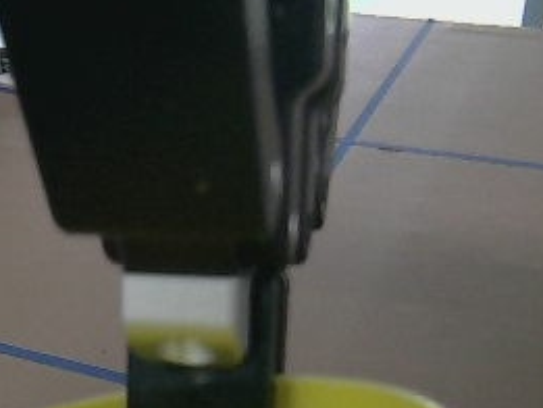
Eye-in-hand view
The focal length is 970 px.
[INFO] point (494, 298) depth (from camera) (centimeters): 66.8
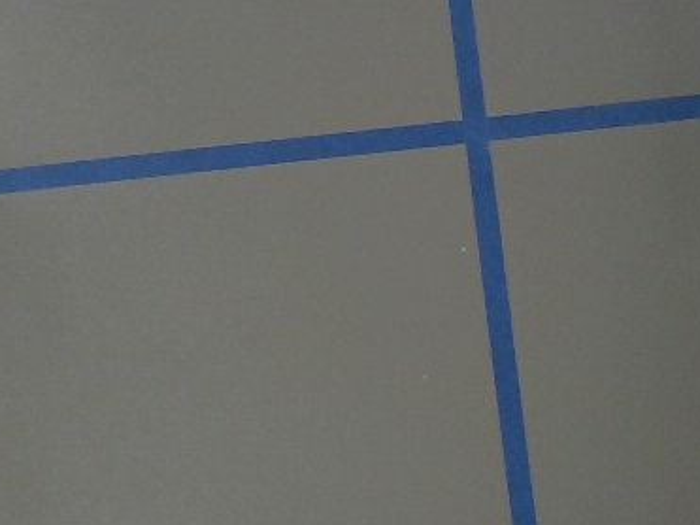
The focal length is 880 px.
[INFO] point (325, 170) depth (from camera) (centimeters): 35.7
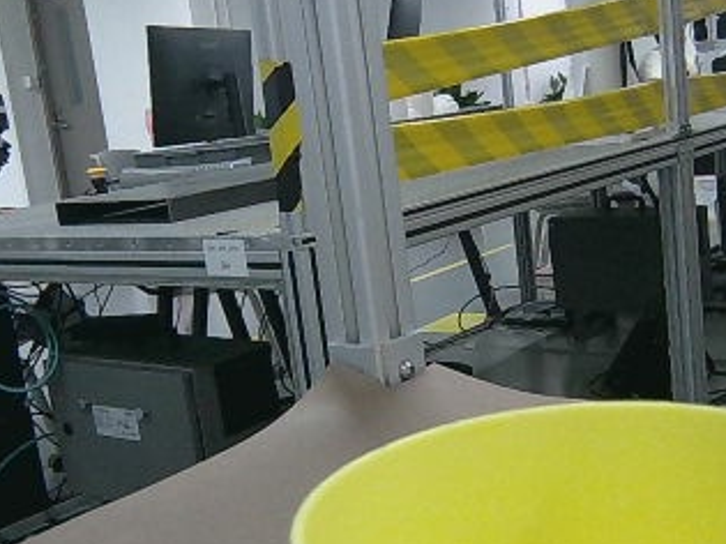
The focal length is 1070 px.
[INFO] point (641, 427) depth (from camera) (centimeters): 16.6
